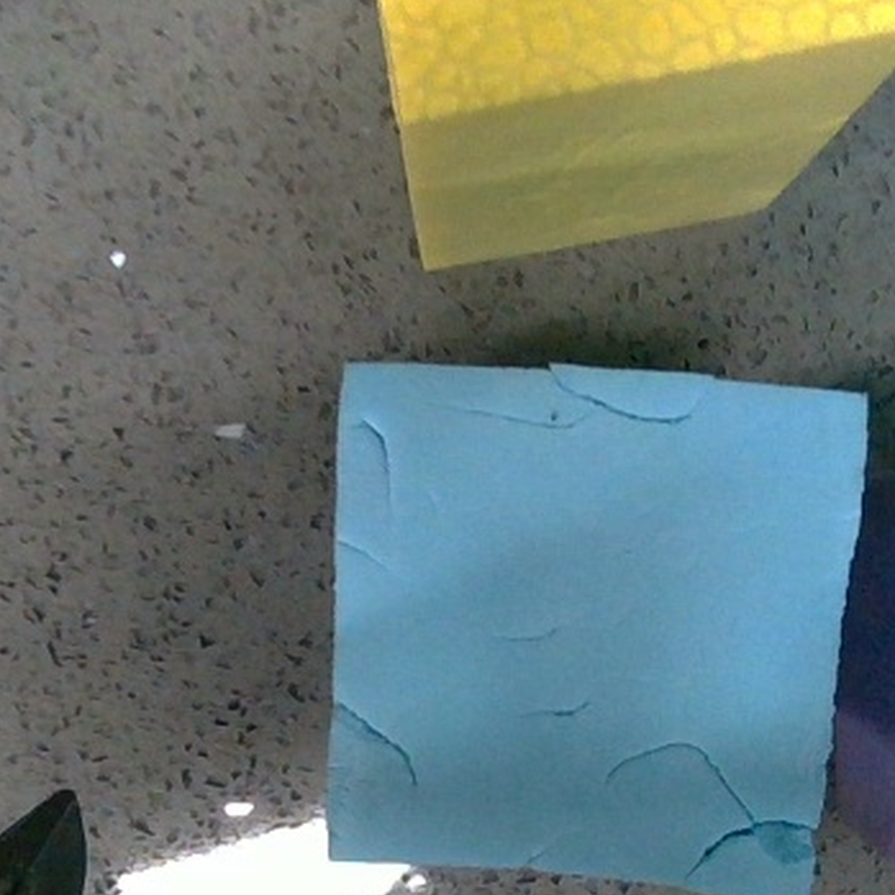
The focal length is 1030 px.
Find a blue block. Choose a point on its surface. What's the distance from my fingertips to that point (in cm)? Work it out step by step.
Where the fingertips would meet: at (481, 819), depth ≈ 10.0 cm
Blue block: at (596, 562), depth ≈ 11.6 cm
Forward = object depth − fingertip depth = 11.6 − 10.0 = 1.6 cm
Right of the fingertips ≈ 1.4 cm
Down from the fingertips ≈ -2.6 cm
Total distance = √(forward² + right² + down²) = √(1.6² + 1.4² + (-2.6)²) = 3.4 cm
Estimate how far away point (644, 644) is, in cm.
11.6
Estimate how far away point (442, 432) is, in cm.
11.6
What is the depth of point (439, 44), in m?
0.109
